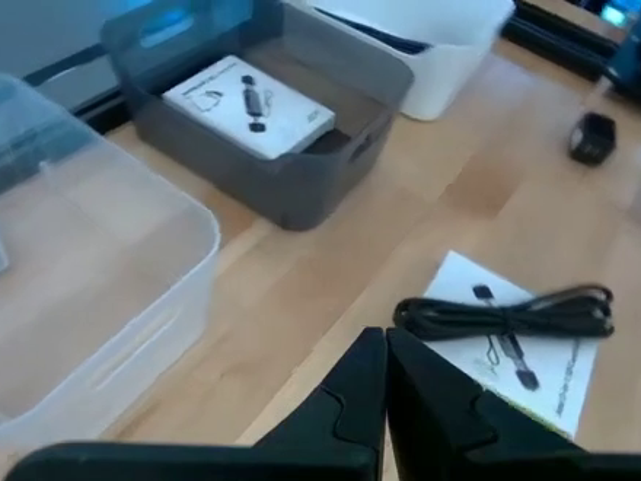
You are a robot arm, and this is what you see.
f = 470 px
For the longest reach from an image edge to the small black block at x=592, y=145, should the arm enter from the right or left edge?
left

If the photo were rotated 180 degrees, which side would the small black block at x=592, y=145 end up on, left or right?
left

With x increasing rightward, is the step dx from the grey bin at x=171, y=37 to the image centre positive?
yes

